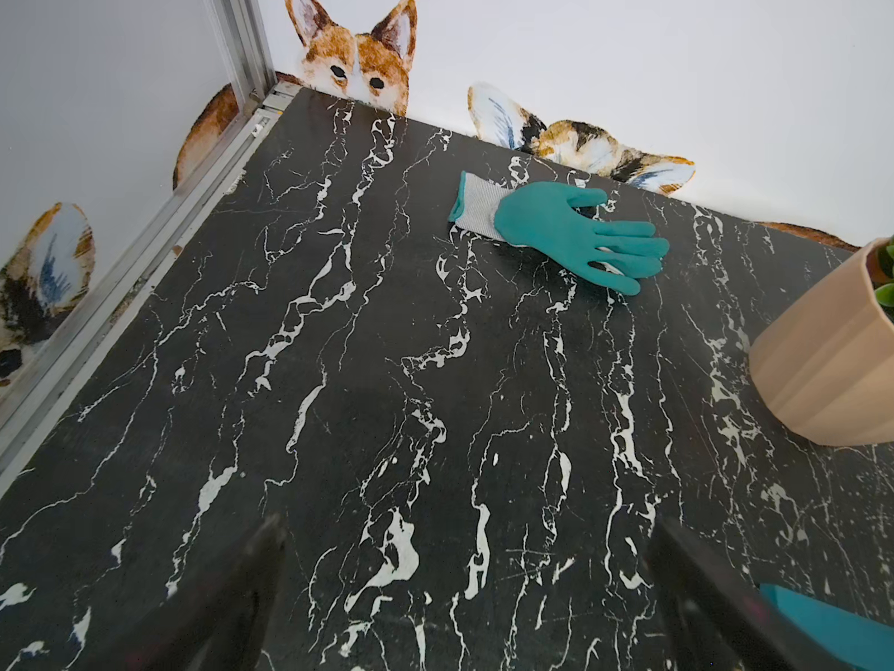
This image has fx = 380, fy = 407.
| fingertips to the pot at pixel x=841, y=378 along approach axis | 16.5 cm |
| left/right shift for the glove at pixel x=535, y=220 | 6.5 cm to the right |
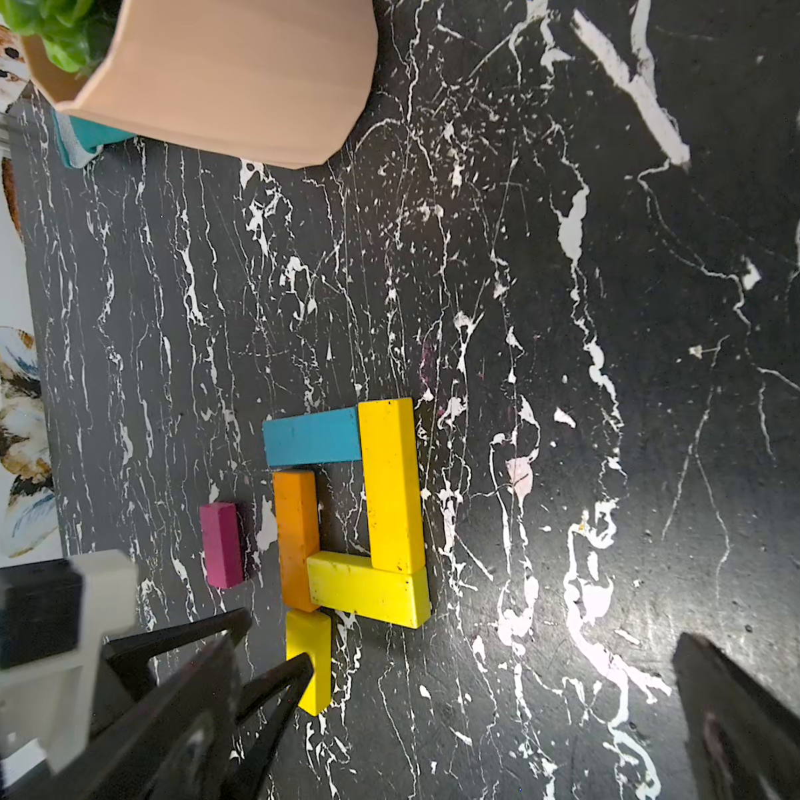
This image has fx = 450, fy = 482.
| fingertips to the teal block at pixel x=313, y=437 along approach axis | 18.0 cm |
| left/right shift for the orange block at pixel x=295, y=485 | 11.1 cm to the left |
